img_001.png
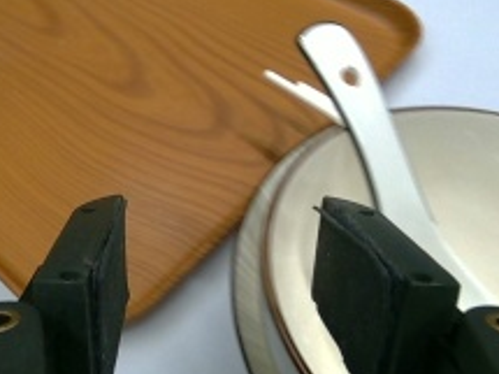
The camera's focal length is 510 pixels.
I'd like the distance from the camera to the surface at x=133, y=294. 7.5 in.
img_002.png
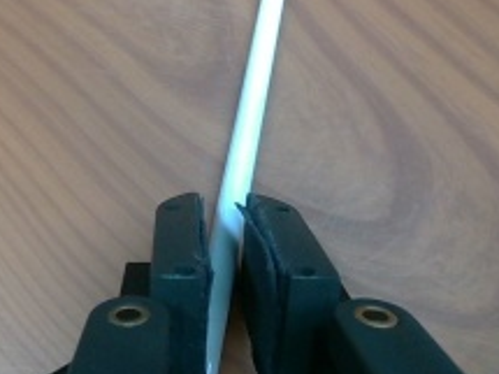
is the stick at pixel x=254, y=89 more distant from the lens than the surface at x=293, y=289 Yes.
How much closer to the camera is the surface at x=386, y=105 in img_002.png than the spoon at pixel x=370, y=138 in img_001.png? 0.9 in.
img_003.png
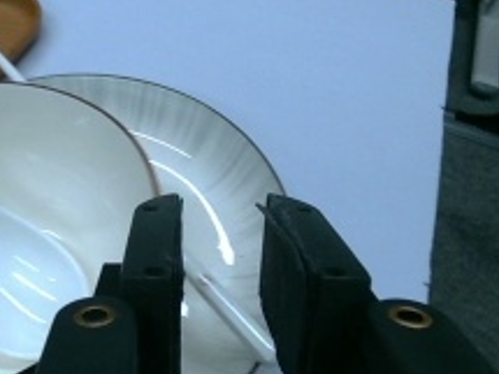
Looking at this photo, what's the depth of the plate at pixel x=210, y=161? 9.2 in.
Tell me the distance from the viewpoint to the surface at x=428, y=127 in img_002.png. 5.2 in.
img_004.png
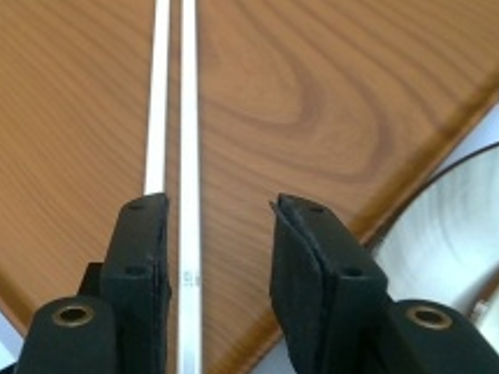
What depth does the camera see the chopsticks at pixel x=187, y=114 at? 7.5 in.
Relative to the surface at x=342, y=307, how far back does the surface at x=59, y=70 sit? 4.6 in.
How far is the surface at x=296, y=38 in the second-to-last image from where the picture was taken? 13.2 in.
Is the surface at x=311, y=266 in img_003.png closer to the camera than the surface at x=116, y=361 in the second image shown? No.
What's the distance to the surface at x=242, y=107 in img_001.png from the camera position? 10.3 in.
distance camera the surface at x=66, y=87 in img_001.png 10.2 in.
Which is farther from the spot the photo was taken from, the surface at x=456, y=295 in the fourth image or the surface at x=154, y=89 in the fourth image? The surface at x=154, y=89 in the fourth image.
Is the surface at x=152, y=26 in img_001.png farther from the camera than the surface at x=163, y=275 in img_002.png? Yes.
